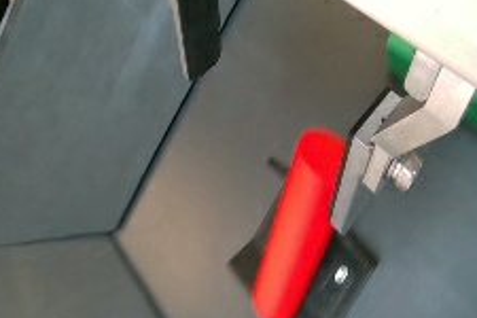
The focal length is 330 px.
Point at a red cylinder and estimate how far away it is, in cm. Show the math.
Location: (299, 234)
Edges: (273, 220), (330, 237)
Apparent size = √((330 − 273)² + (237 − 220)²) = 59 px
Physical size ≈ 4.9 cm
Distance from the camera = focal length × physical size ÷ apparent size = 330 × 4.9 ÷ 59 = 27.4 cm
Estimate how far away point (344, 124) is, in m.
0.36
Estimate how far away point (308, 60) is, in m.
0.39
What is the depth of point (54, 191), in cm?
44.9
